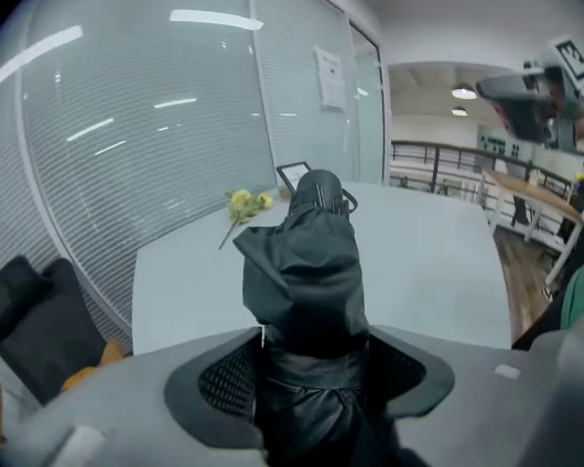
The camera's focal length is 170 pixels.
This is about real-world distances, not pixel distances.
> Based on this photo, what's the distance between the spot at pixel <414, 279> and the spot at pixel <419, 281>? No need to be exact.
about 1 centimetre
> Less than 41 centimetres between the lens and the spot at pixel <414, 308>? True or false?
true
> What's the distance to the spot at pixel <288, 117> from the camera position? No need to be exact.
about 95 centimetres
